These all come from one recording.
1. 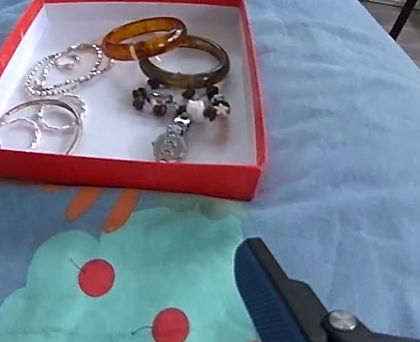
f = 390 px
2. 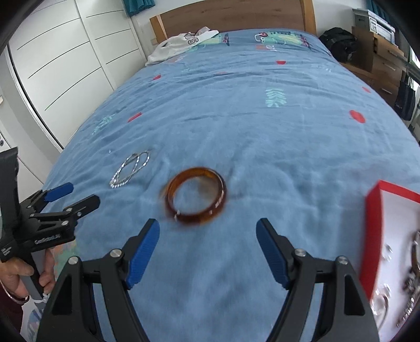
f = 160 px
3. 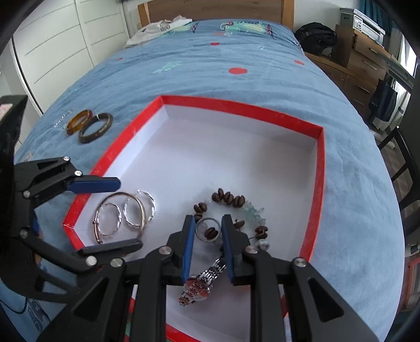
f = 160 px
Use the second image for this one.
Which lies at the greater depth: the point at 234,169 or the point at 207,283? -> The point at 234,169
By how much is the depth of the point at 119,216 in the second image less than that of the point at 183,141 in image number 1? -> 5.3 cm
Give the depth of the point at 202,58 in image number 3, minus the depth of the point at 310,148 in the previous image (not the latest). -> 18.8 cm
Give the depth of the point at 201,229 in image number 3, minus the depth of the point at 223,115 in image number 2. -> -15.5 cm
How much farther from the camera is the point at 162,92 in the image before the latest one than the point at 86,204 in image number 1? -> 21.3 cm
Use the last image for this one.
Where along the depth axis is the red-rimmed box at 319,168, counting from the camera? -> 11.3 cm
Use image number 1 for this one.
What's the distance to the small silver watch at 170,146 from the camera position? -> 26.1 cm
